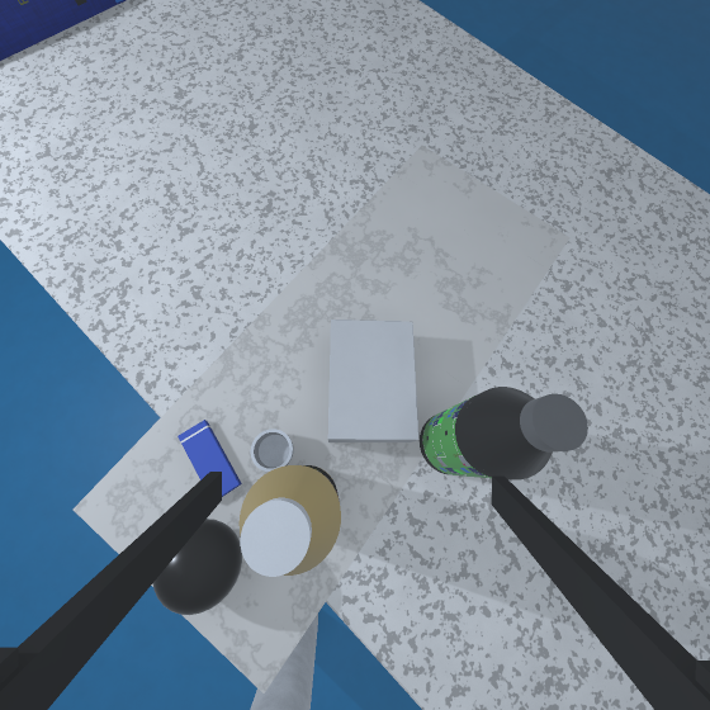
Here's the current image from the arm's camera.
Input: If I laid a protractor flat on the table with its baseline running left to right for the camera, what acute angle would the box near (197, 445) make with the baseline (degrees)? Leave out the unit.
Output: 56
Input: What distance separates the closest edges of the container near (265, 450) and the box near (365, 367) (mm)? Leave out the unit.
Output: 34
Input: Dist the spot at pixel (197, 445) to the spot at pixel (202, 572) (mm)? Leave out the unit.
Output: 114
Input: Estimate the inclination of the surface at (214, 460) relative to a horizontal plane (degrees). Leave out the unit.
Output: 0
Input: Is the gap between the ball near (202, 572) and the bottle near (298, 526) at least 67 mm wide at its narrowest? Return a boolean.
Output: false
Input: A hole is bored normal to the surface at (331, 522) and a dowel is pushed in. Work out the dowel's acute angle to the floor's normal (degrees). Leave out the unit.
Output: 66
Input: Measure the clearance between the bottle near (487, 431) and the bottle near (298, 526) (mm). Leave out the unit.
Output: 92
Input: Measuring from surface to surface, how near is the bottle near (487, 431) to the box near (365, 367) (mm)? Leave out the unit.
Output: 10
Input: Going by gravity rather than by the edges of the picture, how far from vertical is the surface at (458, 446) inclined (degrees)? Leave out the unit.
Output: 0
